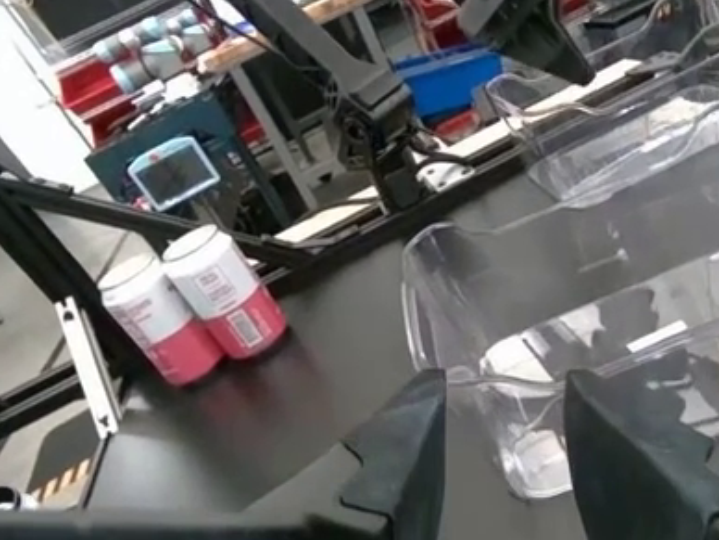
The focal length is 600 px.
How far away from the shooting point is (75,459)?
7.440ft

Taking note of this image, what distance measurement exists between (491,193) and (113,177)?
2239mm

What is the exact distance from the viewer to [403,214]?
67.3cm

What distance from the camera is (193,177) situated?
2484 millimetres

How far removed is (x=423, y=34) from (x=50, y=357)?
2.420 meters

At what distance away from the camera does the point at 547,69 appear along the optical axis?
453 mm

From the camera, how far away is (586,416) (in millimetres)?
87

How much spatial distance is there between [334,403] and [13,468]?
2438mm

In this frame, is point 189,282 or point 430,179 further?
point 430,179

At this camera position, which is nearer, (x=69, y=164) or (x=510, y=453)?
(x=510, y=453)

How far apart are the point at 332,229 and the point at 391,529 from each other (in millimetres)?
684

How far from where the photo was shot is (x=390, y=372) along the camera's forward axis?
0.478 meters

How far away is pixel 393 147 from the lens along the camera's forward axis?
2.167 ft

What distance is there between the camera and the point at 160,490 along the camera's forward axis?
49.3 centimetres

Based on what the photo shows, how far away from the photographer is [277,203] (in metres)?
2.833

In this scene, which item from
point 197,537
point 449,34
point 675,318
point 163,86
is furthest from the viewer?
point 449,34

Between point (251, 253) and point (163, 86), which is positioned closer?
point (251, 253)

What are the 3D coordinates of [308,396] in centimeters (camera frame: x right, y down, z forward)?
(-4.0, 10.4, 50.2)

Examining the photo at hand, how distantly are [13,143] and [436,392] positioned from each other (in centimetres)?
472.6

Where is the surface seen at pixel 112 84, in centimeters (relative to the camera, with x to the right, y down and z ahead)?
(-122.1, -92.8, 324.7)

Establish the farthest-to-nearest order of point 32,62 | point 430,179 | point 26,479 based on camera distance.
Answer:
1. point 32,62
2. point 26,479
3. point 430,179

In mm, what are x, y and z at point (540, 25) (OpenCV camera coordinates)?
(136, -183, 438)

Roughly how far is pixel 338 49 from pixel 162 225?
257 millimetres
